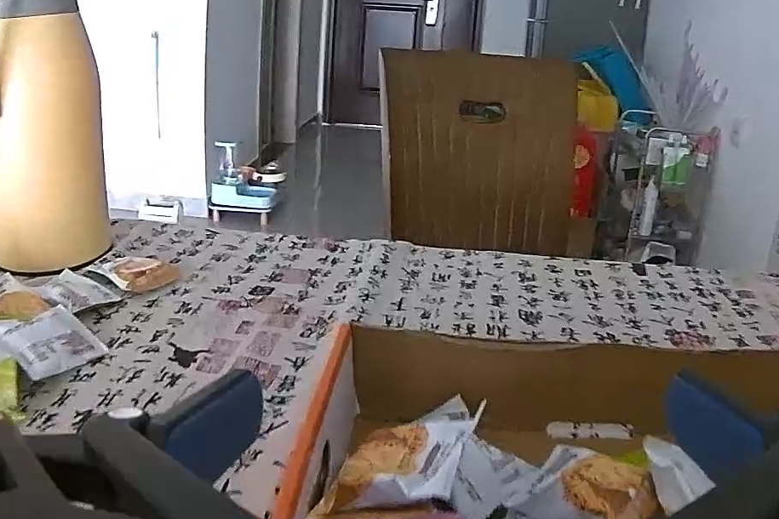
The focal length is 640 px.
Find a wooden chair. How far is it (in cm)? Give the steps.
Location: (482, 150)
Edge pixels: (384, 145), (574, 156)
Size in the image = √((574 − 384)² + (156 − 145)²) = 190 px
Physical size ≈ 36.8 cm
Depth = focal length × physical size ÷ size in the image = 640 × 36.8 ÷ 190 = 124.0 cm
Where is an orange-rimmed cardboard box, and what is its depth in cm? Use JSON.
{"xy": [564, 371], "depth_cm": 38.0}
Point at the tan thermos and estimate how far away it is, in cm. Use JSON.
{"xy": [39, 114], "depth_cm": 47.7}
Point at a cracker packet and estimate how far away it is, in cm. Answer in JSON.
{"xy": [386, 468], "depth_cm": 26.7}
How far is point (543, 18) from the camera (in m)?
2.899
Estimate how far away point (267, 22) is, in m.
3.371
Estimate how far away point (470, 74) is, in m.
1.171
